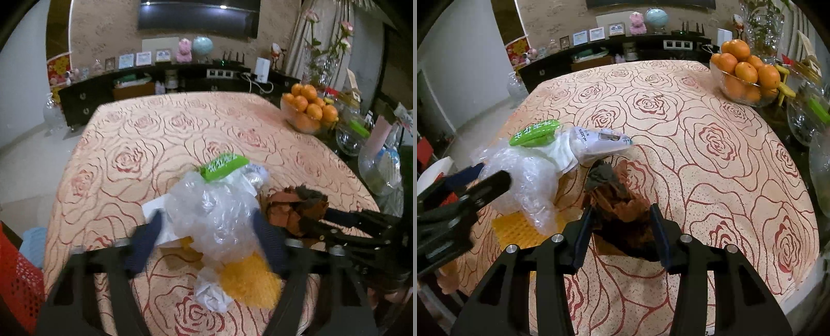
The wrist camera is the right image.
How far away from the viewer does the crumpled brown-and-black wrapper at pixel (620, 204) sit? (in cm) 10.8 cm
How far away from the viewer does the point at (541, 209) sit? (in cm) 12.9 cm
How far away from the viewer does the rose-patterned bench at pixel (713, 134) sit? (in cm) 21.3 cm
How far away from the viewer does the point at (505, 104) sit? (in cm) 174.0 cm
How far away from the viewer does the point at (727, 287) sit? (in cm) 4.3 cm
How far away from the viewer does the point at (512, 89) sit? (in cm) 135.2 cm
